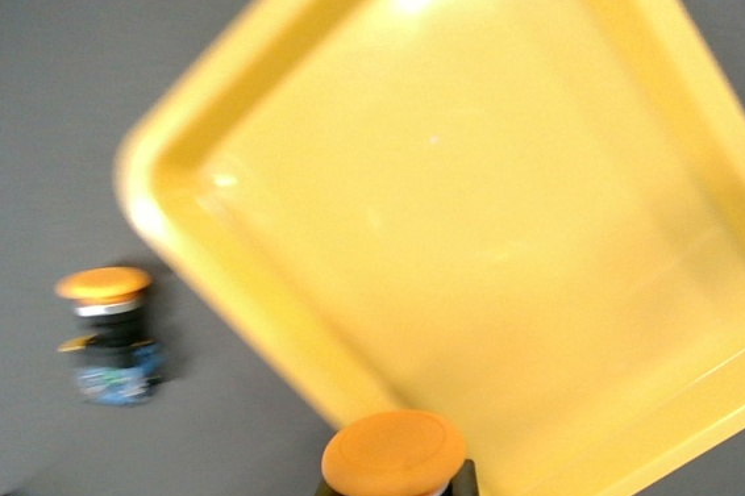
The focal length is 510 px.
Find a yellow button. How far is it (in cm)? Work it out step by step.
Position in the image: (392, 458)
Endpoints: (329, 484), (458, 431)
Size in pixels = sqrt((458 - 329)^2 + (484 - 431)^2) = 139 px
Physical size ≈ 3.7 cm
Distance from the camera = focal length * physical size / size in pixels = 510 * 3.7 / 139 = 13.6 cm
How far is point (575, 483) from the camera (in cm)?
32.7
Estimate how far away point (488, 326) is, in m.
0.30
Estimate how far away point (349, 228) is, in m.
0.29
